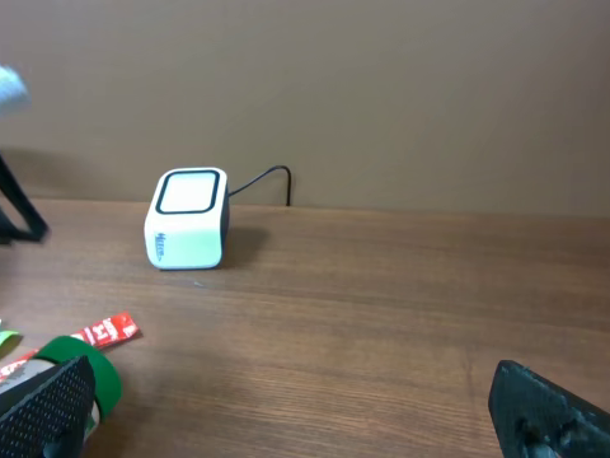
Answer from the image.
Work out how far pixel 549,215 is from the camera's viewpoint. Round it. 60 centimetres
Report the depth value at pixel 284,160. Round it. 62 centimetres
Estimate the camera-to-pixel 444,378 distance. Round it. 33 centimetres
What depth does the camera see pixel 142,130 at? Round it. 63 centimetres
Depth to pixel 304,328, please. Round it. 39 centimetres
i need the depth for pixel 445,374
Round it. 34 centimetres
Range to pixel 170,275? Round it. 48 centimetres
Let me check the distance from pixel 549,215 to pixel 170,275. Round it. 53 centimetres
